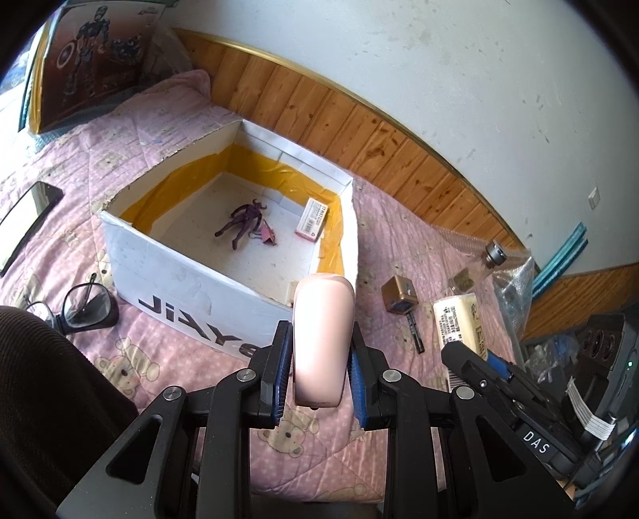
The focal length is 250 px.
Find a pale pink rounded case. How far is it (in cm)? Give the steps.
Pixel: (322, 339)
Opposite edges: (293, 340), (350, 342)
Span in pixels = sqrt((350 - 293)^2 + (342 - 340)^2) = 57 px
Real span ≈ 2.2 cm
Distance from the camera = focal length * real span / span in pixels = 250 * 2.2 / 57 = 9.6 cm
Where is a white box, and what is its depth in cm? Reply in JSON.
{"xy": [187, 276], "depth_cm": 16.2}
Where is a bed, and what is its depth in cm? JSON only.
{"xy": [151, 351], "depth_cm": 19.8}
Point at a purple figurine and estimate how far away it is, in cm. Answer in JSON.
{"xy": [243, 220], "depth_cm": 36.9}
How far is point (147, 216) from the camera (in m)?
0.217
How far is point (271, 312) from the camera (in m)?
0.176
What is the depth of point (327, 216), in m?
0.446
